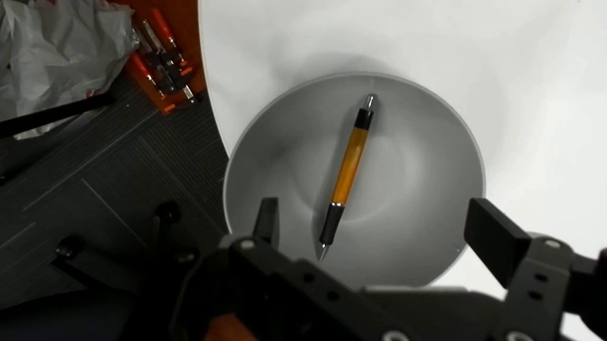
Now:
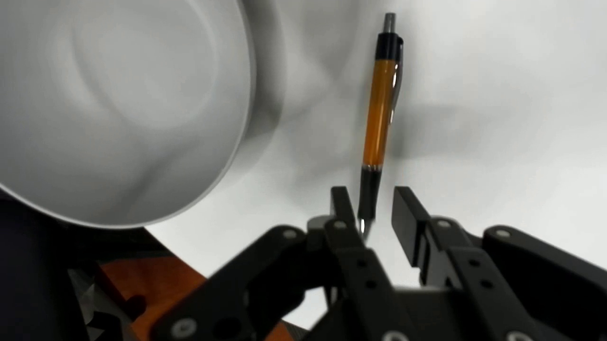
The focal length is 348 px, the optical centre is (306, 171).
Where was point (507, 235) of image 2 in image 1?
on the gripper
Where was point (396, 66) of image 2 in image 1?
moved
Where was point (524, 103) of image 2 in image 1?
out of view
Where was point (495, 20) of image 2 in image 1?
out of view
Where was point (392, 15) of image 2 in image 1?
moved
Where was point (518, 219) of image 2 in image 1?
out of view
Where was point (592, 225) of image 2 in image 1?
out of view
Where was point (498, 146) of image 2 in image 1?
out of view
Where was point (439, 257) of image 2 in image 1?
on the gripper
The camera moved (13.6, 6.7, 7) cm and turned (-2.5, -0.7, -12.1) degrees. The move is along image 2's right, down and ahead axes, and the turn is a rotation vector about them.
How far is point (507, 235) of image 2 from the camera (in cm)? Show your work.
Match in image 1: it moves with the camera, so can't triangulate
Depth by eye ≈ 11.8 cm
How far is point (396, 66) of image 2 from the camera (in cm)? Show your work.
Match in image 1: it moved, so can't triangulate
Depth by eye ≈ 18.8 cm
